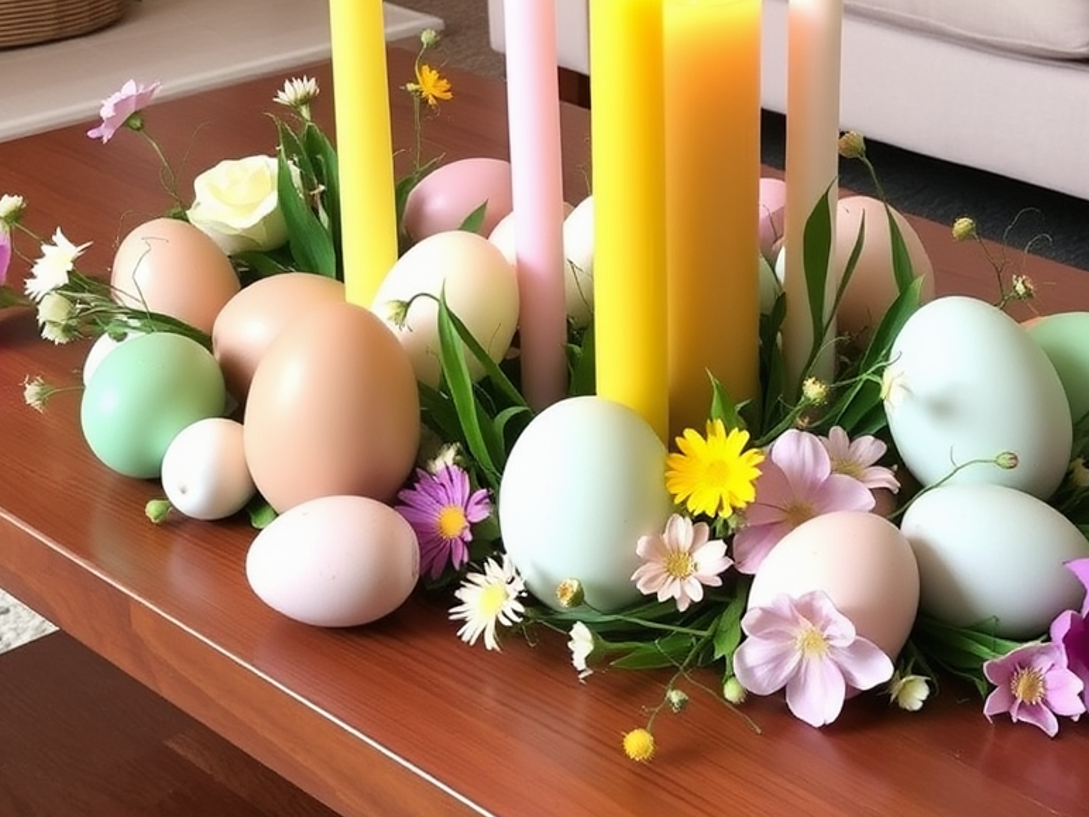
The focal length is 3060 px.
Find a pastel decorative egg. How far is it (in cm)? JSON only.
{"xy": [583, 500], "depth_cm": 99.2}
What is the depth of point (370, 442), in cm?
103.3
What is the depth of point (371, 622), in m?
1.024
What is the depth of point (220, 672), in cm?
101.4
